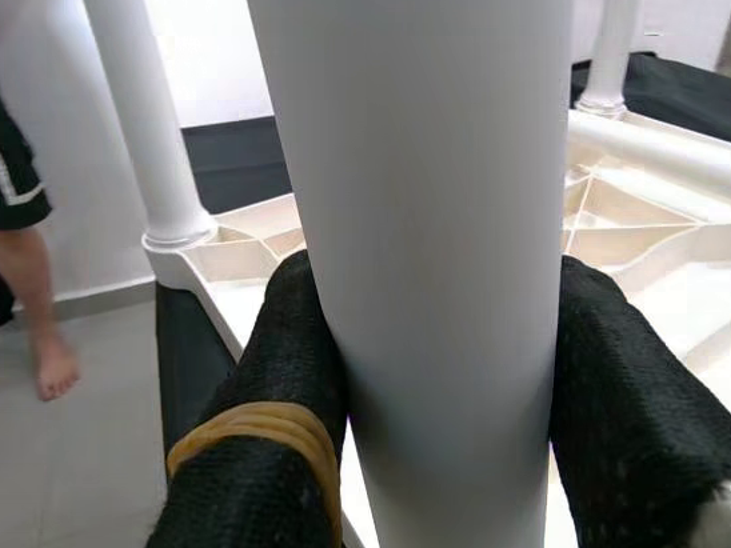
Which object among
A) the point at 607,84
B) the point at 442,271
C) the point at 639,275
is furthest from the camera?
the point at 607,84

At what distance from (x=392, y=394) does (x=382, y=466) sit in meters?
0.017

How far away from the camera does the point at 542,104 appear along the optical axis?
2.23 inches

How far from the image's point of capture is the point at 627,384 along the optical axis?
0.197 ft

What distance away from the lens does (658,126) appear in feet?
1.662

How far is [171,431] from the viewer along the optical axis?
309mm

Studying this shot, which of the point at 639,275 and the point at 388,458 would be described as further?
the point at 639,275

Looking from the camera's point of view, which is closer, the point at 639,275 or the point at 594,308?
the point at 594,308

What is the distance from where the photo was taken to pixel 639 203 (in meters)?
0.390

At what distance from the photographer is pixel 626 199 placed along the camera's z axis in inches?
15.74

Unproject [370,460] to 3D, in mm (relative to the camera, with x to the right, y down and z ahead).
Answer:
(1, 29, 83)

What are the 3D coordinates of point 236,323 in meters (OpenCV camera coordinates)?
(-0.079, 0.030, 0.336)

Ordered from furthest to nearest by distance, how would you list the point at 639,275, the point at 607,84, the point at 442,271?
the point at 607,84, the point at 639,275, the point at 442,271

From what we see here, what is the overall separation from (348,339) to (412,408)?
0.012 metres

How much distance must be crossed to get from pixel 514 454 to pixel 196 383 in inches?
10.99

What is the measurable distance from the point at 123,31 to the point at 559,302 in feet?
1.140

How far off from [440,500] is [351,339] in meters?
0.029

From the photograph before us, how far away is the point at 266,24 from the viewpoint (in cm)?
5.8

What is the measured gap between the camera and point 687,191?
414 millimetres

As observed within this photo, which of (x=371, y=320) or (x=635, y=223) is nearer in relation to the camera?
(x=371, y=320)

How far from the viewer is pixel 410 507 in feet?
0.268

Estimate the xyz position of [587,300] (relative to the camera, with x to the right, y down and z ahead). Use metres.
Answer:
(0.031, 0.004, 0.074)
